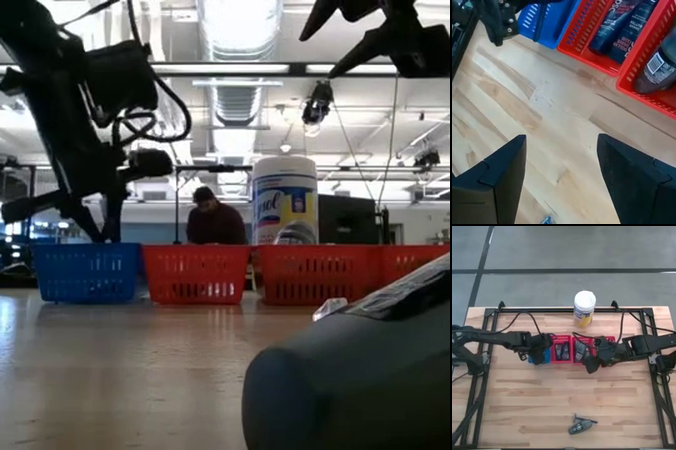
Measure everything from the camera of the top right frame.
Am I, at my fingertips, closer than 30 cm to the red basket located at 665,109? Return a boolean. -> true
